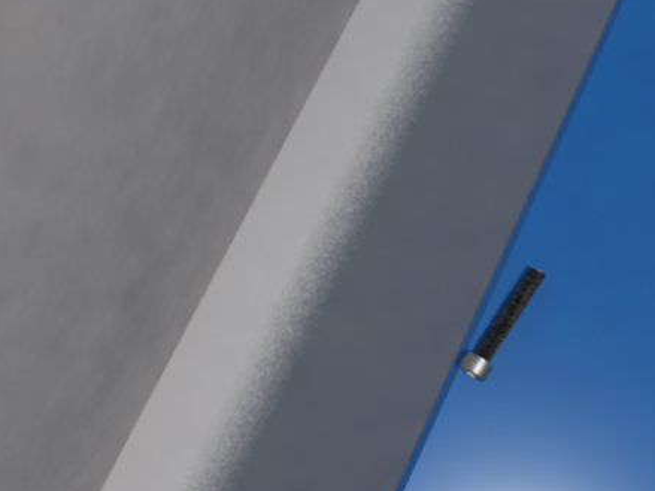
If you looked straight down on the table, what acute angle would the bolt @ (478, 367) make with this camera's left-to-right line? ~55°.
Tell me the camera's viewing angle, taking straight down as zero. ~14°.
